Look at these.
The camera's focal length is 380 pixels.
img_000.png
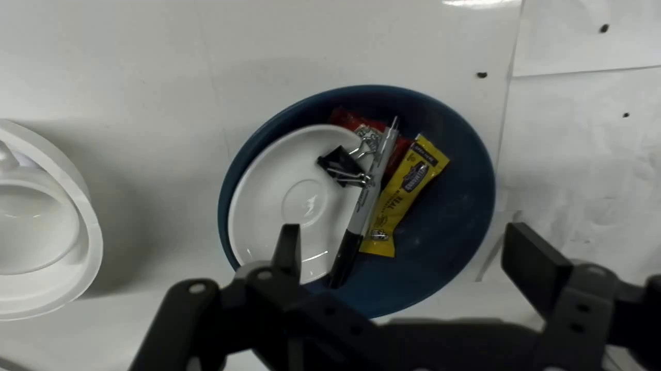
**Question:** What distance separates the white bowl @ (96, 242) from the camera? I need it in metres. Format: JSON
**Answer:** {"result_m": 0.237}

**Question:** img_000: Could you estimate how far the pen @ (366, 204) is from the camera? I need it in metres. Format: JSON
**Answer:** {"result_m": 0.277}

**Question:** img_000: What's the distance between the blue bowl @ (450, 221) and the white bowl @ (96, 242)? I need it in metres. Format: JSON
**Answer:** {"result_m": 0.241}

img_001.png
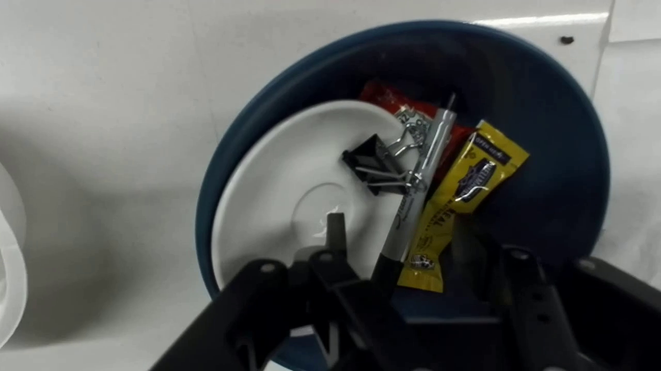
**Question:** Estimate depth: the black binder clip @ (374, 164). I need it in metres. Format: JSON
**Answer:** {"result_m": 0.188}

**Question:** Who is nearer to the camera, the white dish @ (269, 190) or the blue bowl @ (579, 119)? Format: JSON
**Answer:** {"result": "blue bowl"}

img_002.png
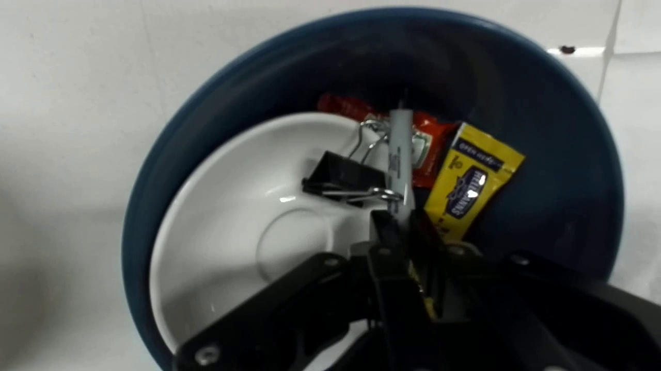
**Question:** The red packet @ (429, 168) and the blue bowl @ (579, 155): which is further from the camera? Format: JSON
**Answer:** {"result": "red packet"}

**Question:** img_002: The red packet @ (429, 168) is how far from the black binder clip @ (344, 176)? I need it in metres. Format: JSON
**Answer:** {"result_m": 0.043}

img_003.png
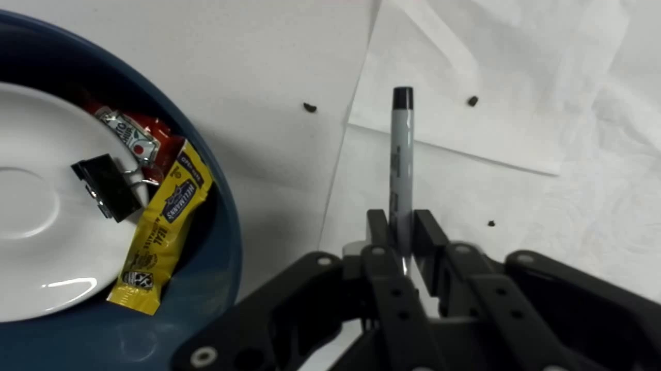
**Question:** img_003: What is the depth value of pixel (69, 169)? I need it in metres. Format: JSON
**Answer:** {"result_m": 0.196}

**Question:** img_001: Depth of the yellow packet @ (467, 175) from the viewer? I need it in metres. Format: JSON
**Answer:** {"result_m": 0.199}

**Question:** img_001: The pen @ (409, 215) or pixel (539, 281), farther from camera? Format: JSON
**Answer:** {"result": "pen @ (409, 215)"}

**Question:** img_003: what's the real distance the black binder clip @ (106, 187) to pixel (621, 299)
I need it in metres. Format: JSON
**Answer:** {"result_m": 0.214}

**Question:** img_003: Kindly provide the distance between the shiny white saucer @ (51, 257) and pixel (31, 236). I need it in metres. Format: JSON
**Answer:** {"result_m": 0.016}

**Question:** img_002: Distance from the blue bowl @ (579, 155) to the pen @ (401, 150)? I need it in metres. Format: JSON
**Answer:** {"result_m": 0.065}

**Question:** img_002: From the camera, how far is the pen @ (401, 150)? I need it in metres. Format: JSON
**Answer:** {"result_m": 0.162}

